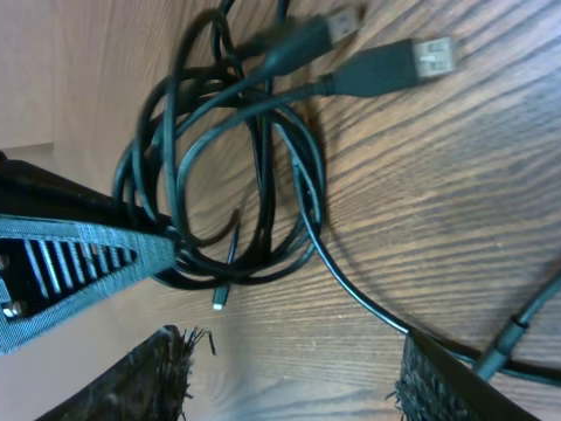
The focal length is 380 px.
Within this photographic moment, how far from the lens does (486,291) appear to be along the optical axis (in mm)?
142

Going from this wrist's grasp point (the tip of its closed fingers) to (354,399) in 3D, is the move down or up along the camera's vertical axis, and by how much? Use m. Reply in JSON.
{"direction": "down", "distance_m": 0.082}

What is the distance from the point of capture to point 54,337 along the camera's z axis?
859 millimetres

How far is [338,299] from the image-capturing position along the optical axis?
217mm

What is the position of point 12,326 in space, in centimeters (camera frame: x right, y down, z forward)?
(-10.4, 4.5, 15.1)

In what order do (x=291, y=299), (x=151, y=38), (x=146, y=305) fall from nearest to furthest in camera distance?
(x=291, y=299) → (x=151, y=38) → (x=146, y=305)

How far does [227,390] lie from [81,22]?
1.513 feet

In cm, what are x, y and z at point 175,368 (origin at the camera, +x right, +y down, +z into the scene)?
(-2.3, 3.5, 8.5)

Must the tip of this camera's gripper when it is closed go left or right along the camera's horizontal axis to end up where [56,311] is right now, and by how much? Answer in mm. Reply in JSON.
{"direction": "left", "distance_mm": 94}

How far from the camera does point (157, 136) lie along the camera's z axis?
15.6 cm

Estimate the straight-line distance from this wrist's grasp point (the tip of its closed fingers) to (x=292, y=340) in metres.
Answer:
0.19

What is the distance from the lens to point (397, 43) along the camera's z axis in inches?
5.44

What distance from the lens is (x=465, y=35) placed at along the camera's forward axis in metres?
0.12

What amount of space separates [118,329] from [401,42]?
3.162ft

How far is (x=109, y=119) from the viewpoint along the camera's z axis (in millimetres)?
482

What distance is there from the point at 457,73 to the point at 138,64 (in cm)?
31.1

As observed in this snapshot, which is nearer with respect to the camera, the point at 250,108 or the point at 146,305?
the point at 250,108

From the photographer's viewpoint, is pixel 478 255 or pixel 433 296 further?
pixel 433 296

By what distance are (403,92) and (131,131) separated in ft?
1.17

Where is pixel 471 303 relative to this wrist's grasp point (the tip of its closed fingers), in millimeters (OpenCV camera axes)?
(72, 3, 53)

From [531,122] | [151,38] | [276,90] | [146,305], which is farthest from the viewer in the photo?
[146,305]

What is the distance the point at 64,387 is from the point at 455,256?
37.21 inches

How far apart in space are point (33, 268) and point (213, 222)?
178mm

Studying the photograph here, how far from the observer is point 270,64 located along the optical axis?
0.505 ft

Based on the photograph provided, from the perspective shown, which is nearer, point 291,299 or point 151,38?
point 291,299

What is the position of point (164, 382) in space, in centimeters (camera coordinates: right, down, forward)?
(-2.3, 3.5, 7.8)

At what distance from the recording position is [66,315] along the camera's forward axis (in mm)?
157
